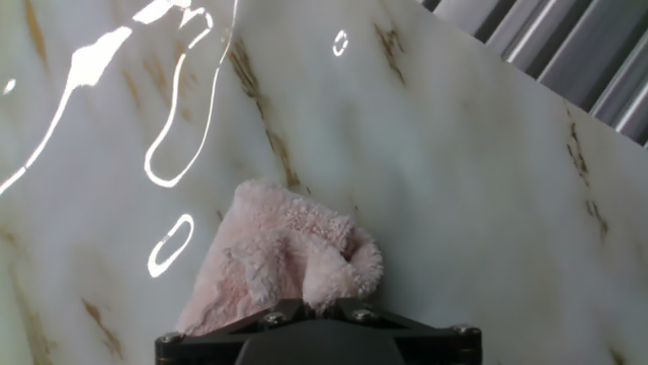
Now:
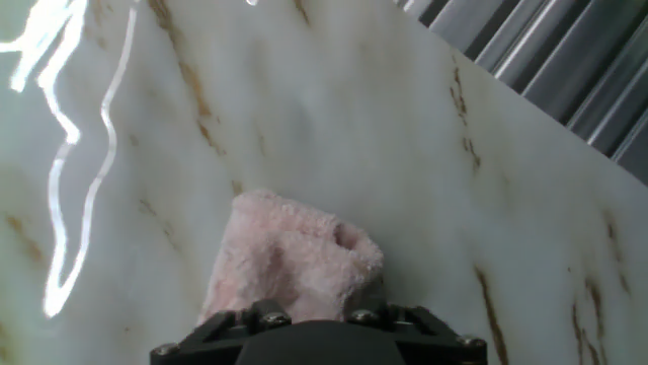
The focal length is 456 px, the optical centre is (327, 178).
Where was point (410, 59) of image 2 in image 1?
[519, 115]
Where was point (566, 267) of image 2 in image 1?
out of view
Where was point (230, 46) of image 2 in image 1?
[321, 111]
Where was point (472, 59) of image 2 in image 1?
[587, 111]
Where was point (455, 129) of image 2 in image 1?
[575, 191]
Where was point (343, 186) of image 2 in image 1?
[452, 259]
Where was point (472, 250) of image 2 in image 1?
[605, 329]
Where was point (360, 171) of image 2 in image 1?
[471, 242]
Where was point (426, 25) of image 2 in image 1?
[534, 78]
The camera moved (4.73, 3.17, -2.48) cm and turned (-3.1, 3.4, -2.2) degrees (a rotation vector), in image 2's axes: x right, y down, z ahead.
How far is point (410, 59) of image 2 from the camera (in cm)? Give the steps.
Match in image 1: (519, 115)
Lens distortion: small
Corrected for the turn = (519, 115) rotated by (3.1, -3.4, 2.2) degrees = (492, 98)
Parallax in x = 492 - 410 = 82 px
Pixels from centre = 492 - 327 = 165 px
Depth = (focal length * move right - pixels from centre * move ahead) / parallax = (456 * 4.73 - 165 * (-2.48)) / 82 = (2156.88 - (-409.2)) / 82 = 2566.08 / 82 = 31.3 cm
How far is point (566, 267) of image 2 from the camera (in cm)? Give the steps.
Match in image 1: out of view, so can't triangulate
Depth by eye ~ 31.4 cm
